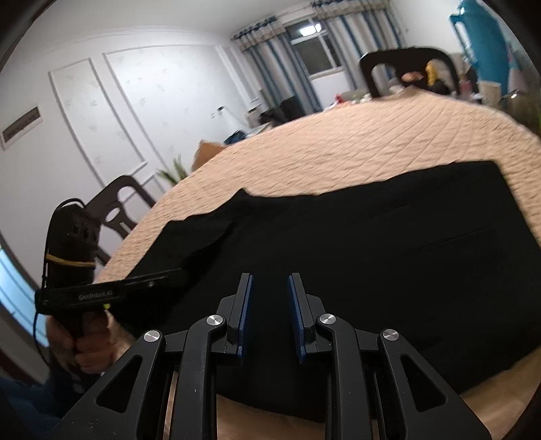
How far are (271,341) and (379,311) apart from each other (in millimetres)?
67

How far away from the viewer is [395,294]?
101 millimetres

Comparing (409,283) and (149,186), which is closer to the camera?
(409,283)

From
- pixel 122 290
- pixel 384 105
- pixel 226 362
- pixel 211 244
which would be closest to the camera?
pixel 226 362

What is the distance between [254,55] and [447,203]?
174.95 inches

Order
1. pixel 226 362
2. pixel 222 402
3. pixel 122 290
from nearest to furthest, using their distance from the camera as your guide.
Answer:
pixel 226 362 → pixel 222 402 → pixel 122 290

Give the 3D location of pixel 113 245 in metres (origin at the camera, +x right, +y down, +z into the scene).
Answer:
(-1.029, 0.121, 1.092)

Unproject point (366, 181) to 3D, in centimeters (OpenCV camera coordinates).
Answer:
(10.4, -4.9, 20.1)

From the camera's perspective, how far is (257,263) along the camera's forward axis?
6.95 inches

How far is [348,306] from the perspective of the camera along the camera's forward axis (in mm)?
112

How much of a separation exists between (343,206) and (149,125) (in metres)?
1.953

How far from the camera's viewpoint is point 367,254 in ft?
0.430

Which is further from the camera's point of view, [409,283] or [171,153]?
[171,153]

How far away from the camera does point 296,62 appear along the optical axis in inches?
116.75

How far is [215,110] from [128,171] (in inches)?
61.14

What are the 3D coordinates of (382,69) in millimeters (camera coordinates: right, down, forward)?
(2030, -2831, 2516)

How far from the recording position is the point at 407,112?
0.319m

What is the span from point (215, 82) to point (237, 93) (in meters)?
0.536

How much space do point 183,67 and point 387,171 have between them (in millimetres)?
2777

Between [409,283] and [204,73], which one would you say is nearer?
[409,283]

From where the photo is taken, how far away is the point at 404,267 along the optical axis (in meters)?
0.110

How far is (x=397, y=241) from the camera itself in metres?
0.125

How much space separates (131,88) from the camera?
1274 mm
